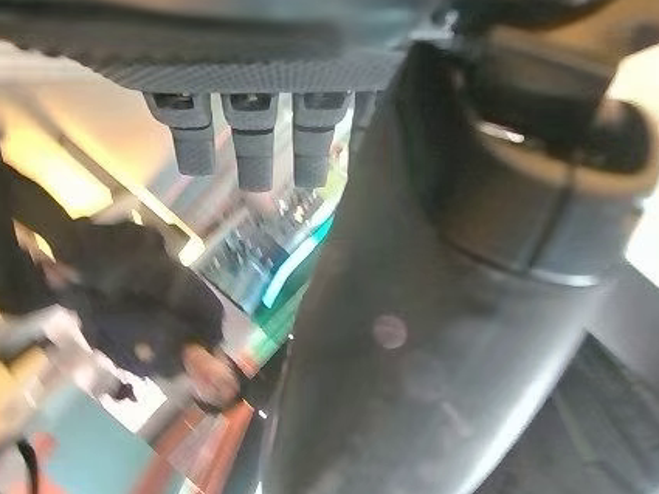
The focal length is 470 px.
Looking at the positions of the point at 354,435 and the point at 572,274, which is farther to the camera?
the point at 354,435

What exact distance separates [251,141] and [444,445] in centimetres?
10.4

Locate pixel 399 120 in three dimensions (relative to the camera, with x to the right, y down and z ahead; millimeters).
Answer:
(8, -15, 57)

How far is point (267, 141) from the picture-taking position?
0.15 m

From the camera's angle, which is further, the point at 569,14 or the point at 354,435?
the point at 354,435

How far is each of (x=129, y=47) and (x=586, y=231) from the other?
58 mm

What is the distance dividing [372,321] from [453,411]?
1.6 centimetres

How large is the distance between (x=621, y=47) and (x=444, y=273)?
1.14 inches

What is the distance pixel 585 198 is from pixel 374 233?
2.4 centimetres

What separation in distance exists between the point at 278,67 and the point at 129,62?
0.02 meters

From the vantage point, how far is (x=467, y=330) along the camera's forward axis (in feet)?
0.19

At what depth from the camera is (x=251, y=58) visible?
63mm

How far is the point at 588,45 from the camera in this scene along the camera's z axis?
49 mm

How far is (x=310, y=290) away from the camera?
7.5 cm

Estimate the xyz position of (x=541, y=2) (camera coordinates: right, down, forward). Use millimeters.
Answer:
(22, -25, 49)

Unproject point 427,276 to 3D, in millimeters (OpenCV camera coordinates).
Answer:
(12, 4, 58)

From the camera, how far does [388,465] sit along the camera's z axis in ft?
0.24

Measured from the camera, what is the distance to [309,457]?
0.259 ft

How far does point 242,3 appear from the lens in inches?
1.96

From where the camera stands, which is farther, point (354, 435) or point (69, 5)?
point (354, 435)

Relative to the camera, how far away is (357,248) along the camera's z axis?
2.53 inches
